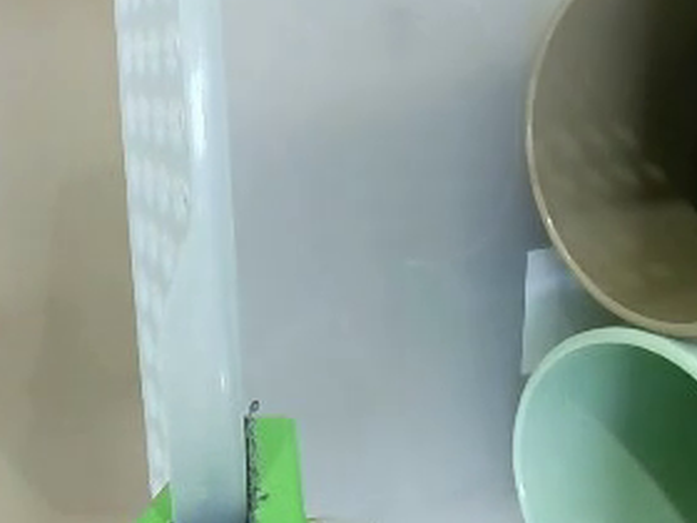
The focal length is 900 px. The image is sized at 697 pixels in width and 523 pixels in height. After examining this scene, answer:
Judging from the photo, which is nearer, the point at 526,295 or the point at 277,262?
the point at 277,262

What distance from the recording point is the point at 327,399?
0.263 m

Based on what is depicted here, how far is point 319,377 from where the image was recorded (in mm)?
261

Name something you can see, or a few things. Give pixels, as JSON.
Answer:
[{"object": "basket", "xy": [185, 145]}]

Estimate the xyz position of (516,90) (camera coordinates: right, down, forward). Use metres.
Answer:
(0.050, -0.050, 0.261)

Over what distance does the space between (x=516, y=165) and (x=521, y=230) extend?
20mm

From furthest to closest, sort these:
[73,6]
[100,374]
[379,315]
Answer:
1. [379,315]
2. [100,374]
3. [73,6]

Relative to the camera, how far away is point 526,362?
0.283m

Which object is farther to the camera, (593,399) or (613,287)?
(593,399)

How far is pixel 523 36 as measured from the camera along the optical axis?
0.846 ft

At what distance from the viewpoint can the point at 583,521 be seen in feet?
0.799

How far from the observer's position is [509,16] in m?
0.255

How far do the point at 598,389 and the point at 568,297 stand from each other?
0.146 ft

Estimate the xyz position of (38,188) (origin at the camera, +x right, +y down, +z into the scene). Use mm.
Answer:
(-79, -19, 221)

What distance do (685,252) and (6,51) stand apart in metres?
0.187

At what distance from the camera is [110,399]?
24.1 centimetres

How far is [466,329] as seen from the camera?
0.274m

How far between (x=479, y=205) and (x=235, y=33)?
0.288ft
